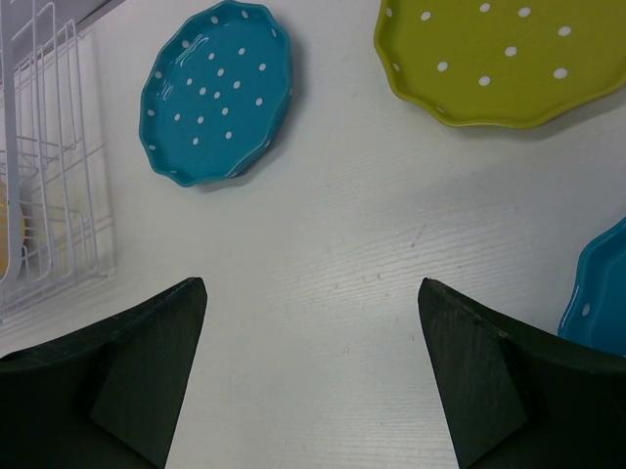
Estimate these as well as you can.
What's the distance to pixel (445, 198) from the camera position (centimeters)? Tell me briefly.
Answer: The z-distance from the camera to pixel (445, 198) is 28.4 centimeters.
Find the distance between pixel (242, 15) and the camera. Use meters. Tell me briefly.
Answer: Along the camera's viewing axis, pixel (242, 15) is 0.387 meters out.
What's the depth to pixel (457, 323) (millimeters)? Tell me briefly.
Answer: Pixel (457, 323) sits 108 millimeters from the camera.
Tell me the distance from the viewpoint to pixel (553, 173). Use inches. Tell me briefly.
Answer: The range from the camera to pixel (553, 173) is 10.0 inches.
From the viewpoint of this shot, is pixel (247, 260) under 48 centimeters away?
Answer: yes
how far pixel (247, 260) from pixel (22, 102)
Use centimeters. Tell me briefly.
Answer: From pixel (247, 260) to pixel (22, 102) it is 52.2 centimeters.
